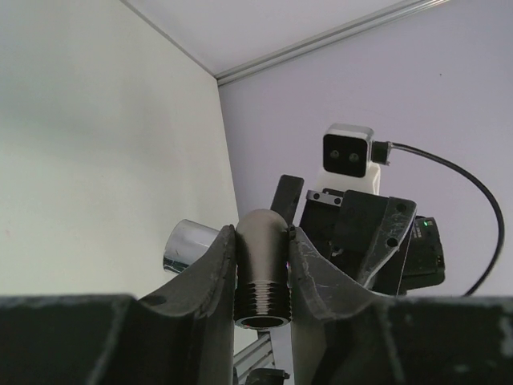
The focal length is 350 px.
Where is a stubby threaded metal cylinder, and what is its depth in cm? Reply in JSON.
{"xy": [262, 238], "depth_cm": 13.0}
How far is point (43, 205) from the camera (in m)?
0.410
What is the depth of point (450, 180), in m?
0.794
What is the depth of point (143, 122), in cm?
62.7
